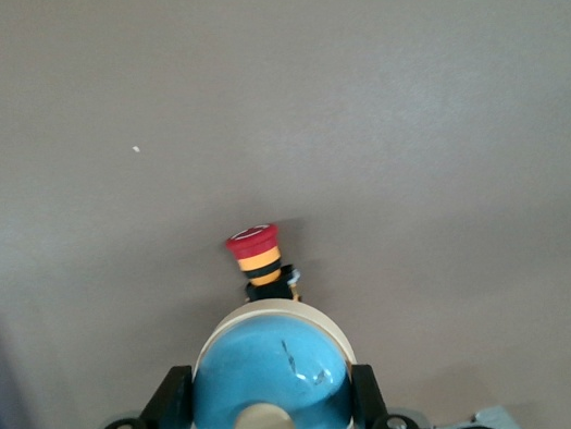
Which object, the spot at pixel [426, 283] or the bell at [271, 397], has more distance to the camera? The spot at pixel [426, 283].
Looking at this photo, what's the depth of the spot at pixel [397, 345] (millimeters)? 320 mm.
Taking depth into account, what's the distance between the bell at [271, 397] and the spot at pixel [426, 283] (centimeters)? 21.1 cm.
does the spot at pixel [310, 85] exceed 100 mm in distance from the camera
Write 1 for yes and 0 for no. 1
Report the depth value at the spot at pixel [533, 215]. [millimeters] 304 mm.
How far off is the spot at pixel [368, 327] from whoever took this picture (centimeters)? 32.0 cm.
